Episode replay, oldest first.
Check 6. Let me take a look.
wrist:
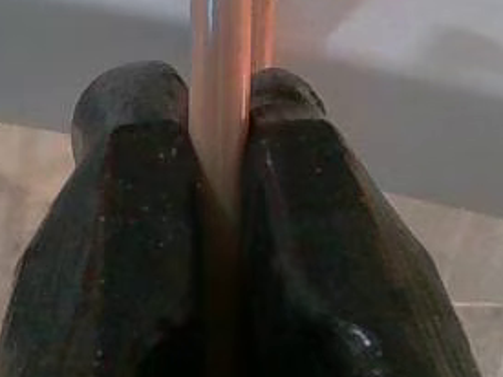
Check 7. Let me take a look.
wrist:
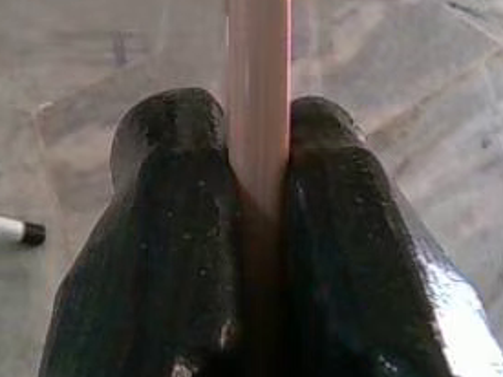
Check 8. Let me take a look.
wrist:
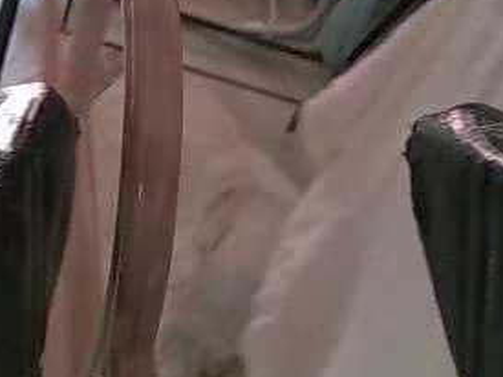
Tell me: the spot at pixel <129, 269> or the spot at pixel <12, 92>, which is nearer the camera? The spot at pixel <12, 92>
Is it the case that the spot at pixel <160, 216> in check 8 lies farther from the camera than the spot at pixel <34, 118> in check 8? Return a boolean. True
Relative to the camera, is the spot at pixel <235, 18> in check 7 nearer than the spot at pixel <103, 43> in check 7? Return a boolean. True
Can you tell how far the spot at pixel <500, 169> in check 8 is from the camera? 0.084 m
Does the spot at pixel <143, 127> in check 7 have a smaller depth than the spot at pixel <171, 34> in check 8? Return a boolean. True
